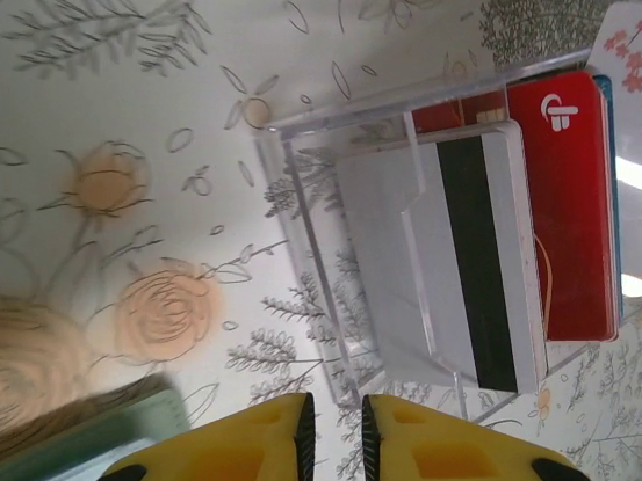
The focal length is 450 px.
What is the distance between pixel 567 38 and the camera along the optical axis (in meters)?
0.24

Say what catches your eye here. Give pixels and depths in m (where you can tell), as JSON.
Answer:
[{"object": "credit cards", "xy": [476, 259], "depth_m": 0.137}, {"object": "clear stand", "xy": [303, 203]}]

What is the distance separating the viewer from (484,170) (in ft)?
0.42

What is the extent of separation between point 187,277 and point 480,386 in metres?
0.10

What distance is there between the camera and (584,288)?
0.474ft

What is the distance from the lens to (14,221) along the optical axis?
0.346 feet

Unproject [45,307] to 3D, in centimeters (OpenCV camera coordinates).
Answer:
(-6.7, 1.7, 11.1)

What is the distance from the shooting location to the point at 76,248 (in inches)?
4.46

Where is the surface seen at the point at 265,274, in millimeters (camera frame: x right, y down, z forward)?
(-18, 11, 146)

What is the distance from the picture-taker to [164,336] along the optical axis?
12.8 cm

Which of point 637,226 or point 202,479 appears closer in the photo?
point 202,479

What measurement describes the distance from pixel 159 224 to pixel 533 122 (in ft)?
0.36

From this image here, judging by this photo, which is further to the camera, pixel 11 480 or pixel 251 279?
pixel 251 279

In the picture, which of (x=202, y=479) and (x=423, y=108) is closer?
(x=202, y=479)

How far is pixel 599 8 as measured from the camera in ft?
0.84

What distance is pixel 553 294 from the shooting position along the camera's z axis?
0.15 metres

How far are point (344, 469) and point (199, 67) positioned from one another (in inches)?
5.98
